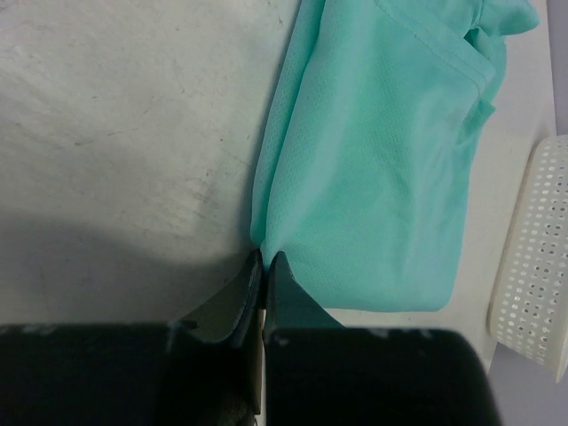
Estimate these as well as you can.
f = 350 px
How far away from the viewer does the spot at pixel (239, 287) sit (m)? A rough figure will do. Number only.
0.10
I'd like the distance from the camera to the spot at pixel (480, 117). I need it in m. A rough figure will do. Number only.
0.27
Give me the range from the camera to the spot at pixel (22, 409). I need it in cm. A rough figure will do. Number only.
3
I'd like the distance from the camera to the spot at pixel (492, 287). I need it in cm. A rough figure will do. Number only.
47
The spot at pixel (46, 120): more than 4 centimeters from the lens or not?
yes
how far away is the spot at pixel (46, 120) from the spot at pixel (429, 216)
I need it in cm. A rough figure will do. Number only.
22
